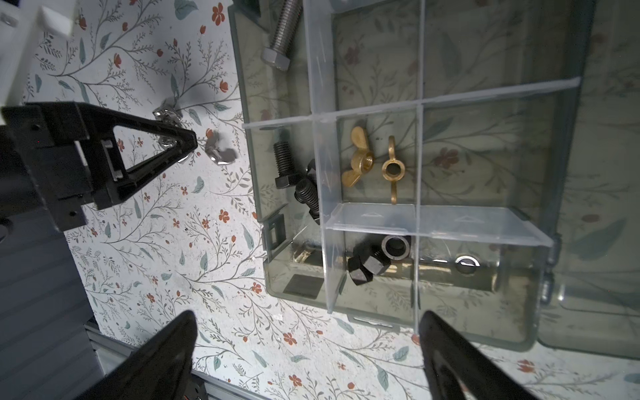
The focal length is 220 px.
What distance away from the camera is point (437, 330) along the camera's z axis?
8.6 cm

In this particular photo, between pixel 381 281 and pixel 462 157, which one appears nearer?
pixel 462 157

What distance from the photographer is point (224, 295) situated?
12.54 inches

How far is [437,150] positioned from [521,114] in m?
0.052

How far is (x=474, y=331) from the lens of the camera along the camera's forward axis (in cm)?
15.6

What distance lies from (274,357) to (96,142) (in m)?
0.304

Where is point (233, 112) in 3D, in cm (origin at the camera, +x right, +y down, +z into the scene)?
(-8.0, -8.2, 24.0)

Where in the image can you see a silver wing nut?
[219, 154]

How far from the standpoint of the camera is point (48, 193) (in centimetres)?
12.6

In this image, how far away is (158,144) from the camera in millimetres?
296

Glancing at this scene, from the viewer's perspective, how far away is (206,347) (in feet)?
1.204

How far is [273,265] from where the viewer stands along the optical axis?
0.217m

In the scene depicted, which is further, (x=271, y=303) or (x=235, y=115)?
(x=271, y=303)

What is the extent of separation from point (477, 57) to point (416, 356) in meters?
0.250

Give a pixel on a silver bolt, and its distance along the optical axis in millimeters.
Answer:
[282,35], 184 millimeters

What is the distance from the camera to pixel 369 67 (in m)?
0.179

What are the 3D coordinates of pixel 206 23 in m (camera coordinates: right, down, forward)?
(-0.103, -0.162, 0.227)

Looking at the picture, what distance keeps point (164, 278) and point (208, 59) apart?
0.318 m

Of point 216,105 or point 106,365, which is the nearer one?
point 216,105
